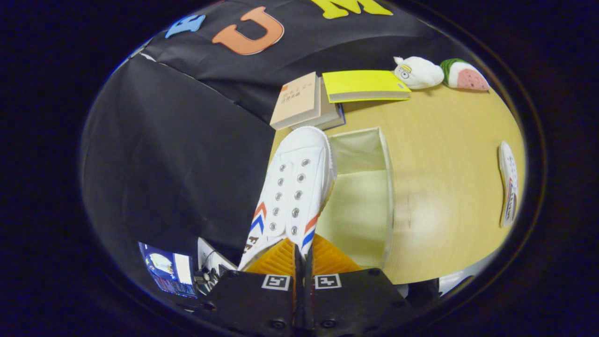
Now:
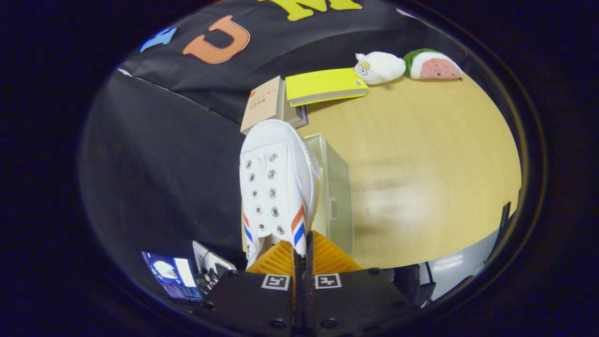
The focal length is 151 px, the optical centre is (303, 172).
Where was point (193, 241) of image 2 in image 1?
[199, 238]
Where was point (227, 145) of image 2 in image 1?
[249, 141]
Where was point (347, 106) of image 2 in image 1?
[388, 108]
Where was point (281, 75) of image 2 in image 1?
[317, 71]
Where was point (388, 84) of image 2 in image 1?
[429, 90]
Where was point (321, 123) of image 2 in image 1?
[361, 123]
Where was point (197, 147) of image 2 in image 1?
[217, 139]
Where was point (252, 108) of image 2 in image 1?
[284, 101]
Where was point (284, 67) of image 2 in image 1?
[317, 65]
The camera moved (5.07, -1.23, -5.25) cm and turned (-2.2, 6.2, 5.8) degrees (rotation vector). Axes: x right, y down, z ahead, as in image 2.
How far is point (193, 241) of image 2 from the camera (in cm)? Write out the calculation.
Match in image 1: (199, 238)
Lens distortion: too large to triangulate
Depth by eye ≈ 65.5 cm
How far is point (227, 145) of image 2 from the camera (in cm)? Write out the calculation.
Match in image 1: (249, 141)
Lens distortion: too large to triangulate
Depth by eye ≈ 88.4 cm
